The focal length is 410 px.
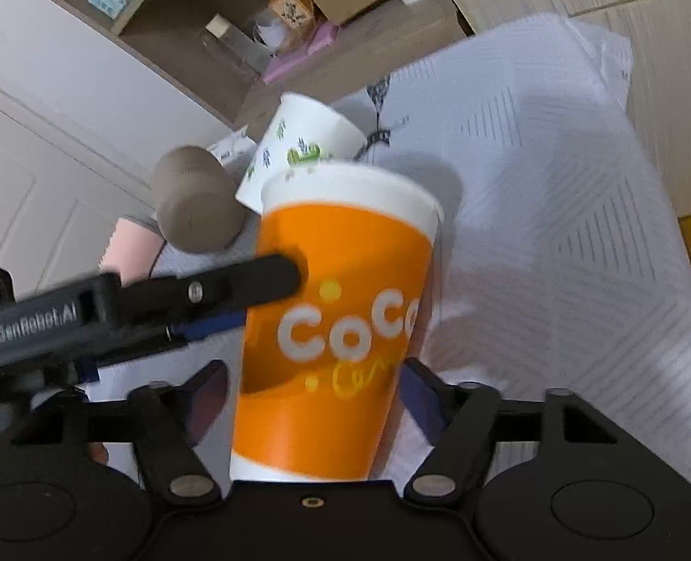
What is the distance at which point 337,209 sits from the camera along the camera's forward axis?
143 millimetres

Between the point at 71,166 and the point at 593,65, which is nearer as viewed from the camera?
the point at 593,65

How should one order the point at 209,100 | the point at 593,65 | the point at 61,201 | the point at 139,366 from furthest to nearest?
the point at 61,201 > the point at 209,100 > the point at 139,366 > the point at 593,65

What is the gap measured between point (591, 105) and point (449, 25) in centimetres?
34.6

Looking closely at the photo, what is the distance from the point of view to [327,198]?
14.4 cm

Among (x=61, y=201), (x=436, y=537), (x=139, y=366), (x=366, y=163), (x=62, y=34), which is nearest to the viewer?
(x=436, y=537)

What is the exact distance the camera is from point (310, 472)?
0.422 ft

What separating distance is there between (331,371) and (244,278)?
0.044 meters

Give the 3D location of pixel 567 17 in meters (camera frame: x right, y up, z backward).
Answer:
(0.255, 0.287, -0.336)

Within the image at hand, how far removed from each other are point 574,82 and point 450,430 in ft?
0.649

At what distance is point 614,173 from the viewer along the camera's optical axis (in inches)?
5.74

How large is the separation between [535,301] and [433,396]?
7.3 cm

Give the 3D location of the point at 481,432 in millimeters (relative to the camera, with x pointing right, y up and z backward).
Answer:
(27, -30, -75)

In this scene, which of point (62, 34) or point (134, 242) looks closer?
point (134, 242)

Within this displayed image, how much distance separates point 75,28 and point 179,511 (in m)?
1.224

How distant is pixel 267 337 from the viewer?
144mm

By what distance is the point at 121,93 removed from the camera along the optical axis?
1005mm

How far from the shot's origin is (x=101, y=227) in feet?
3.974

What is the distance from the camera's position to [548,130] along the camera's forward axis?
6.94 inches

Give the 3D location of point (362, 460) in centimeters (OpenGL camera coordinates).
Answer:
(0.7, -6.7, -14.2)

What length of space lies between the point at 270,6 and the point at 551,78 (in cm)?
65.1

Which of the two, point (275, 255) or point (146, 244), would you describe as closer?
point (275, 255)

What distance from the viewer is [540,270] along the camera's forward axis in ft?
0.505
